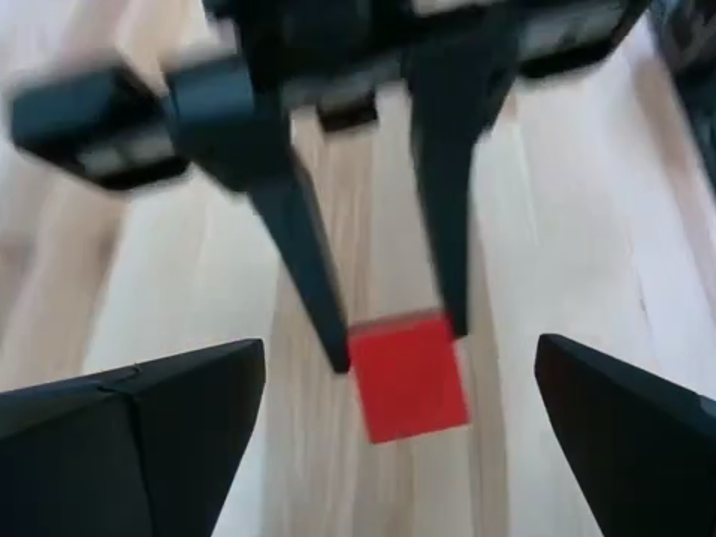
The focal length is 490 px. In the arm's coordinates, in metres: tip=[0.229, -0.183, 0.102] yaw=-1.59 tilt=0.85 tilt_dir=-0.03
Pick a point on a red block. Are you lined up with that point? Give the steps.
Red block: at (402, 356)
Spot straight below the gripper: (389, 391)
Gap right in the image ≈ 0.004 m
Gap up in the image ≈ 0.009 m
Image right, in the arm's axes = (cos(yaw), sin(yaw)) = (cos(-1.59), sin(-1.59)) = (-0.019, -1.000)
Image up, in the arm's axes = (-sin(yaw), cos(yaw)) = (1.000, -0.019)
Move = gap right × image right + gap up × image up = 0.004 × (-0.019, -1.000) + 0.009 × (1.000, -0.019) = (0.009, -0.004) m
Goal = tip + move = (0.229, -0.183) + (0.009, -0.004) = (0.238, -0.187) m
Length of the move = √(0.009² + (-0.004)²) = 0.010 m
Lined up (within 0.02 m)? 0.010 < 0.02, so yes
